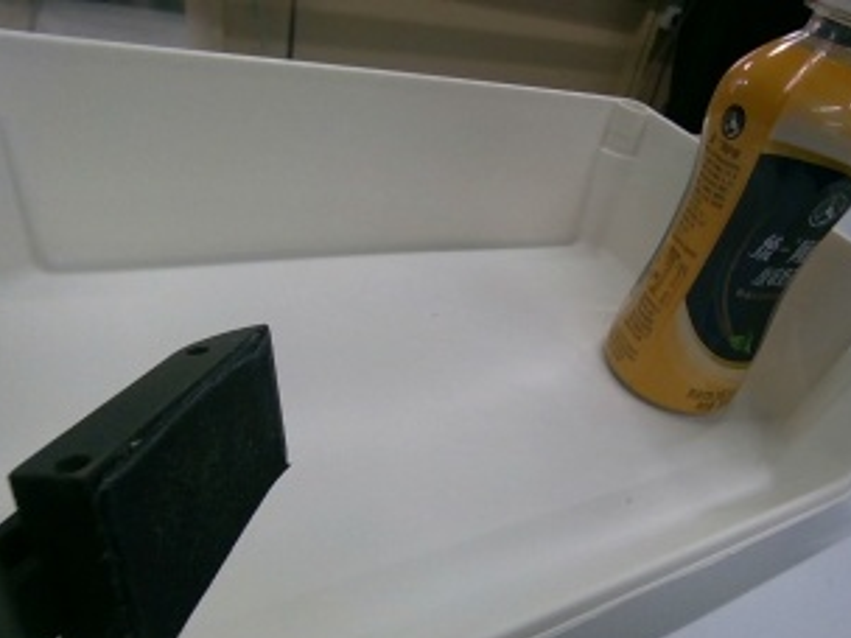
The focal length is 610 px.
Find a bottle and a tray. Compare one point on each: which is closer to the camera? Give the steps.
Bottle: pixel (748, 236), depth ≈ 20.8 cm
Tray: pixel (289, 183), depth ≈ 25.4 cm
Compare the depths: 20.8 < 25.4
Closer to the camera: bottle
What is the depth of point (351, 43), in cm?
142.1
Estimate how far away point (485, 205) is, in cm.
30.5
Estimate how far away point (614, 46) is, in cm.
178.6
